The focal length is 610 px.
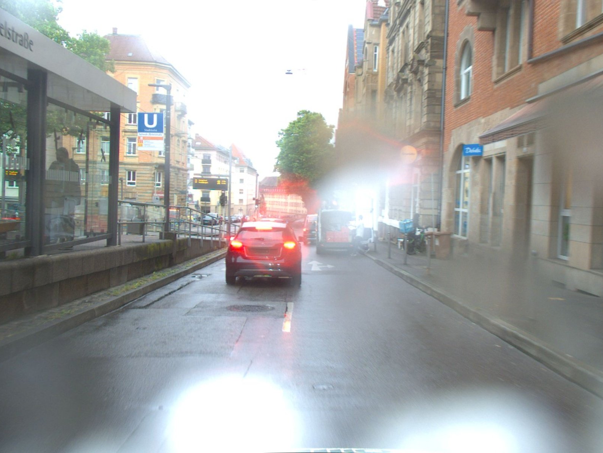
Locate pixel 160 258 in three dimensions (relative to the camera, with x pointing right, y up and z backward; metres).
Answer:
(-3.57, -0.76, -15.45)

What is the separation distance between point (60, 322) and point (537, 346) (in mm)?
6098

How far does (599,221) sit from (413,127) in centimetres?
1901

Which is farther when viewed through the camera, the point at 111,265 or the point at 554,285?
the point at 554,285

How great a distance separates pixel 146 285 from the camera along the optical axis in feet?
41.5

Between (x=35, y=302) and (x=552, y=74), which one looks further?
(x=552, y=74)

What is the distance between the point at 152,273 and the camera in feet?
48.2

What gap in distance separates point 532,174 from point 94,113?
10.4 metres

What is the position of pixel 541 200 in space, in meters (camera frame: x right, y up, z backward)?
(5.35, 0.55, -13.48)

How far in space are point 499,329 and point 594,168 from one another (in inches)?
175

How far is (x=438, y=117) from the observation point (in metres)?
25.8

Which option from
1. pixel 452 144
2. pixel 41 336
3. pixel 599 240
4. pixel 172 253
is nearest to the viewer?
pixel 41 336

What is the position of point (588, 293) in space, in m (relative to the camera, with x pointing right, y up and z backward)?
(5.31, -1.19, -11.20)

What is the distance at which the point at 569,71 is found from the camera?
1218 cm

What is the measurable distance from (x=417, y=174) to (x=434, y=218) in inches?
333

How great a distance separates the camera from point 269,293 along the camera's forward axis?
42.9 feet

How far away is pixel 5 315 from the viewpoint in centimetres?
753

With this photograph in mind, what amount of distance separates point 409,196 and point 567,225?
1772 centimetres

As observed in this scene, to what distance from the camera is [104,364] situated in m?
6.74

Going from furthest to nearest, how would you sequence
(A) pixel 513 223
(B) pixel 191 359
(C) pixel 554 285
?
(A) pixel 513 223 > (C) pixel 554 285 > (B) pixel 191 359

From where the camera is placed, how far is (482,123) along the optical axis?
18.1 m

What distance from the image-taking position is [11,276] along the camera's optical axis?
289 inches

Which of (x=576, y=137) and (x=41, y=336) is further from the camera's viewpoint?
(x=576, y=137)
